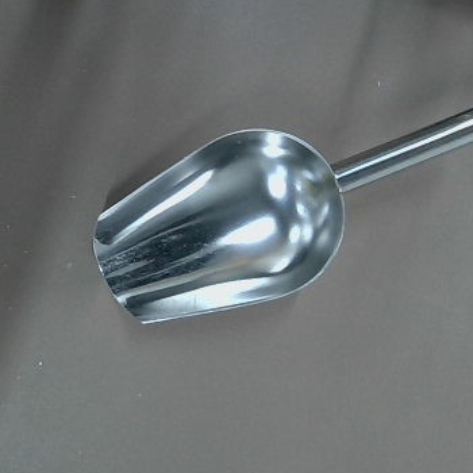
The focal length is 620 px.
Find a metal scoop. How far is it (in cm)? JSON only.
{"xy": [237, 226], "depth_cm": 36.1}
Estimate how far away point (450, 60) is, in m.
0.394
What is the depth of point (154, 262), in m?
0.373
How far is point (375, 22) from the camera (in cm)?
39.1
